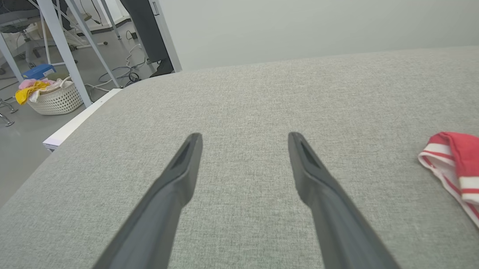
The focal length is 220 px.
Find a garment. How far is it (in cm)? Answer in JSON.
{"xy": [148, 33], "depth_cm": 113.4}
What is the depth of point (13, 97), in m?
1.691
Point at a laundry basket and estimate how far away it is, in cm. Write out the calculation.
Pixel: (59, 100)
Opposite edges: (49, 91), (63, 113)
Size in pixels = sqrt((63 - 49)**2 + (113 - 91)**2) = 26 px
Physical size ~ 13.6 cm
Distance from the camera = focal length * physical size / size in pixels = 220 * 13.6 / 26 = 115.1 cm
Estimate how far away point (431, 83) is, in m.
0.256
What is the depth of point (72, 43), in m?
2.370
